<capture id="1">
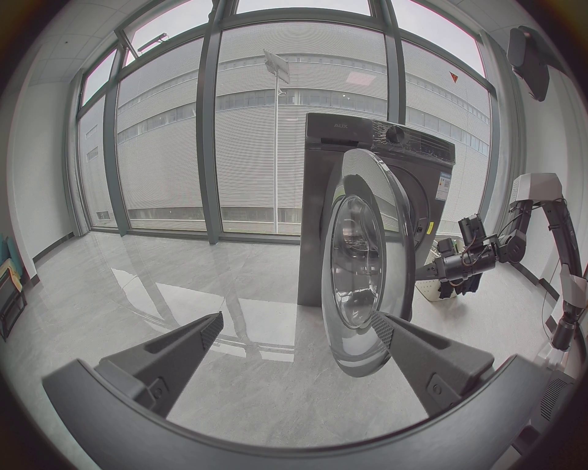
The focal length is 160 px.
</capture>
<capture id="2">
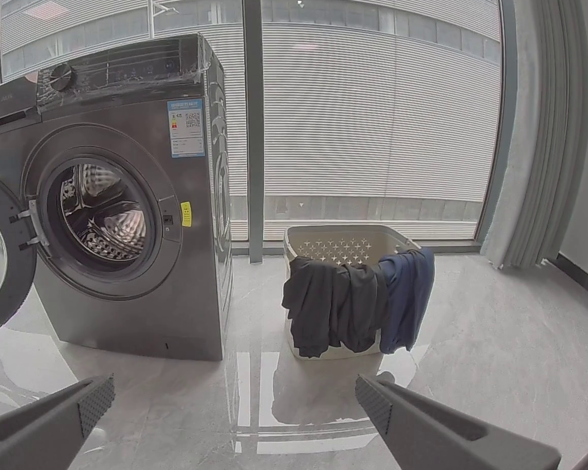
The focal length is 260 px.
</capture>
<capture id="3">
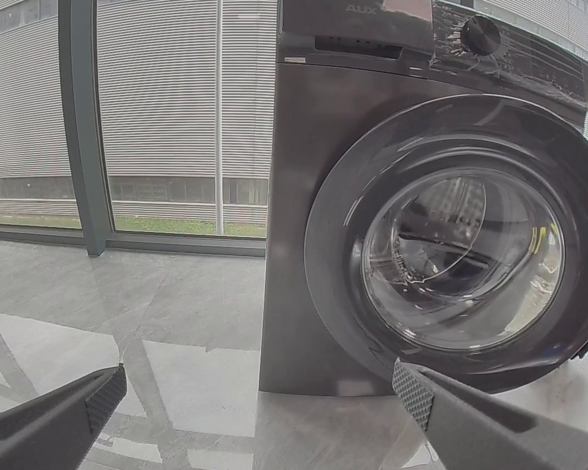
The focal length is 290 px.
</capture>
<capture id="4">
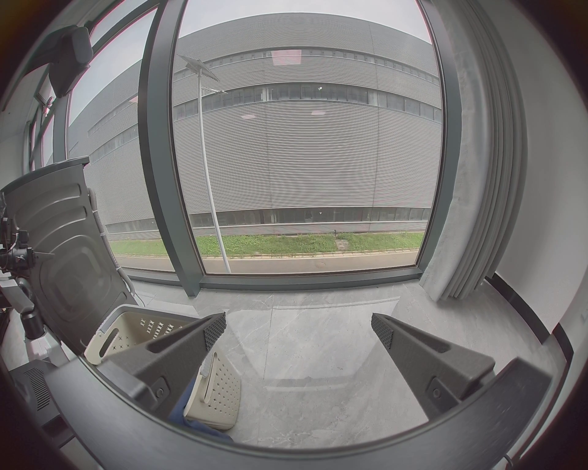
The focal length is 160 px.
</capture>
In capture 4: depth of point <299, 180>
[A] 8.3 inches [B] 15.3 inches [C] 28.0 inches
[C]

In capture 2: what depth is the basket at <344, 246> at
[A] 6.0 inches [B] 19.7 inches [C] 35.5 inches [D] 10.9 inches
[C]

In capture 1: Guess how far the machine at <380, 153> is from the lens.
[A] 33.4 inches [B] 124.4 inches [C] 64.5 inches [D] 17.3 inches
[D]

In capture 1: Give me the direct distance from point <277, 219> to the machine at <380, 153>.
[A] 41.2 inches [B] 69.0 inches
[A]

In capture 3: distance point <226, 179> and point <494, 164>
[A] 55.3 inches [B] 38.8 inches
[B]

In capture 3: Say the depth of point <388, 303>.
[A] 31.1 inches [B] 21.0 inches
[B]

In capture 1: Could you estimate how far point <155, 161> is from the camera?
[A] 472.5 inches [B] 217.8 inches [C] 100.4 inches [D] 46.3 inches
[D]

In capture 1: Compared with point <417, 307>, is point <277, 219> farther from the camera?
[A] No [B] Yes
[B]

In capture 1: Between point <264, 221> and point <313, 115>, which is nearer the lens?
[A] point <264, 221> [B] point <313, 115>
[B]

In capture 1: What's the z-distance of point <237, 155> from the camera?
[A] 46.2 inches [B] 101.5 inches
[A]

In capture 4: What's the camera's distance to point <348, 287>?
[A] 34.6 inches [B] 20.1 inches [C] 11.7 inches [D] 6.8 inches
[A]

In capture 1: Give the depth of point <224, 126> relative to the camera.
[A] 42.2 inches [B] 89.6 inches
[A]

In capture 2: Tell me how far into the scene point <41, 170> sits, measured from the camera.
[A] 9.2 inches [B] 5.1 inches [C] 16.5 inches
[C]

